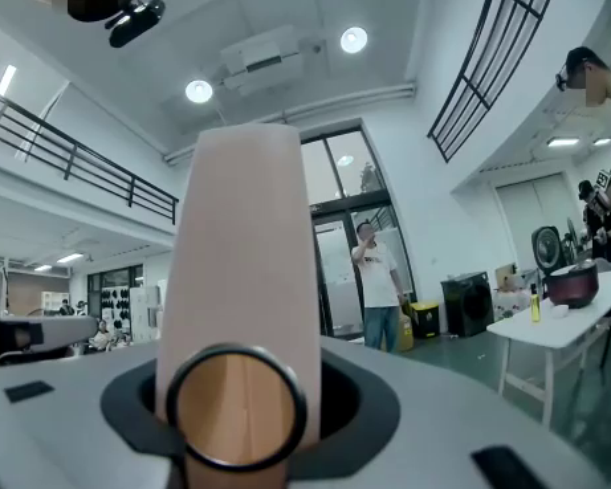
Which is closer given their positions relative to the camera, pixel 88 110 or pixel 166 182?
pixel 88 110

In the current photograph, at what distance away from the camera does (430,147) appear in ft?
12.212

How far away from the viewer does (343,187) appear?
412.8cm

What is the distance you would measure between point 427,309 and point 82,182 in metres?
5.687

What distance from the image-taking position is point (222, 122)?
173.34 inches

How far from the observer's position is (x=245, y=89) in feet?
10.704

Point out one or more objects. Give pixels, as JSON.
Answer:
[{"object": "folder", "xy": [231, 233]}, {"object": "glass doors", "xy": [335, 264]}]

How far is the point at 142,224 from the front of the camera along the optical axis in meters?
2.767

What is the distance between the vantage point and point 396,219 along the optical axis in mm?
3889

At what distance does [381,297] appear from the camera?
2347mm

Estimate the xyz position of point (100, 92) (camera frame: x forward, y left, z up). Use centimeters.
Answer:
(192.1, 376.2, 302.9)

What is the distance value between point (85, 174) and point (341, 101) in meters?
5.003

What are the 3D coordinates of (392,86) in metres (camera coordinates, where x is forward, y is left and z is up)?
(3.584, -2.041, 3.271)

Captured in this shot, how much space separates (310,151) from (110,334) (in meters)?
6.022

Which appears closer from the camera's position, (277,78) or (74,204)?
(74,204)

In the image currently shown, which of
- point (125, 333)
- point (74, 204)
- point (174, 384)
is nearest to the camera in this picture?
point (174, 384)

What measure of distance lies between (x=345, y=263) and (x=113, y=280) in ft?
21.568

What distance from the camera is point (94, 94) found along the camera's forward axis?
1792mm
